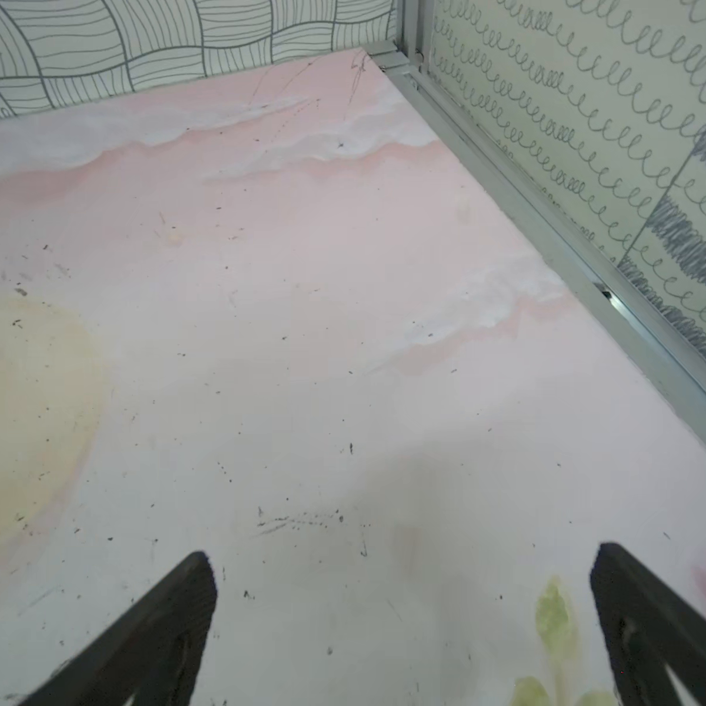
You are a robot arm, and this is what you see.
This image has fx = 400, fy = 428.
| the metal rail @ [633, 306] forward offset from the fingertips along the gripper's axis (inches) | 8.3 |
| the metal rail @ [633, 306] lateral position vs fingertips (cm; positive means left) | -17.1 |
